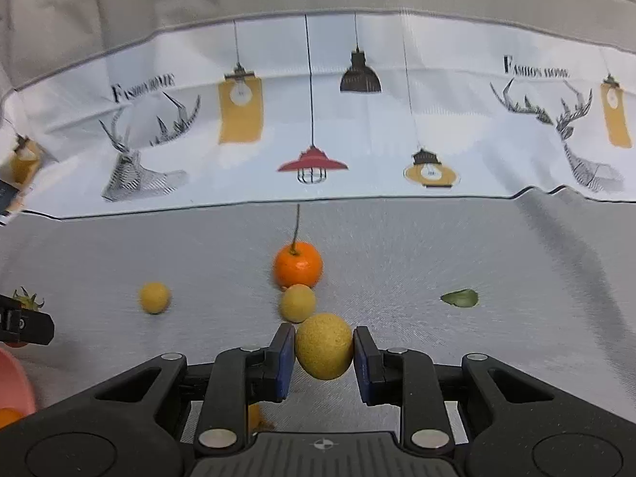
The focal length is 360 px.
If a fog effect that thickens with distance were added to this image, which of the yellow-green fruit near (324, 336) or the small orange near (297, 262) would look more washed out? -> the small orange
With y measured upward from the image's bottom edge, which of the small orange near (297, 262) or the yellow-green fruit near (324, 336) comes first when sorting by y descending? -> the small orange
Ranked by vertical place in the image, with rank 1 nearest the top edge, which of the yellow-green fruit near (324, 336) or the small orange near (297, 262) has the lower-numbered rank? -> the small orange
